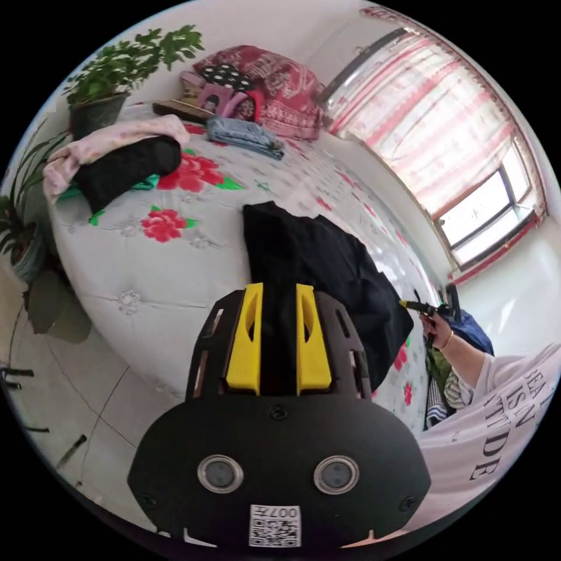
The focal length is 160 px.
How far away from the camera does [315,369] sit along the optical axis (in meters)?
0.065

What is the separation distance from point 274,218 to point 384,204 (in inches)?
69.33

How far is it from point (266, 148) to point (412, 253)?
64.93 inches

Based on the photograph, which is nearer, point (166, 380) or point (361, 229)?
point (166, 380)

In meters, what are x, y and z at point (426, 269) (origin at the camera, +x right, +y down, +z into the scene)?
(1.741, -0.193, 1.535)

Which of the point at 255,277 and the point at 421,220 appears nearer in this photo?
the point at 255,277

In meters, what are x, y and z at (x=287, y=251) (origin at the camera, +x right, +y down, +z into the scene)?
(0.007, -0.055, 0.265)

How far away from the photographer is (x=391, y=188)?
1273 mm

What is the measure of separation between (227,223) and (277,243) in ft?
0.347

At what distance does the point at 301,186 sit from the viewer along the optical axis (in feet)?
1.812

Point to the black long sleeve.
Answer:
[327,274]

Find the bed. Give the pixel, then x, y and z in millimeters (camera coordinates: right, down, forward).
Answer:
(146, 274), at (-176, -14, 168)

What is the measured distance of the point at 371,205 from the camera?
44.63 inches

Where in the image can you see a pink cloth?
(112, 144)

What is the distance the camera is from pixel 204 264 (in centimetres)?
22.4

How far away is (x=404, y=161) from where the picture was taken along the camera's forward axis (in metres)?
1.026

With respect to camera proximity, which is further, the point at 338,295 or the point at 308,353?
the point at 338,295

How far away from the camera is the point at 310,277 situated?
1.013 feet

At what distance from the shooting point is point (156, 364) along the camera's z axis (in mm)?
137

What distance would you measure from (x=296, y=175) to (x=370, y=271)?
473 millimetres
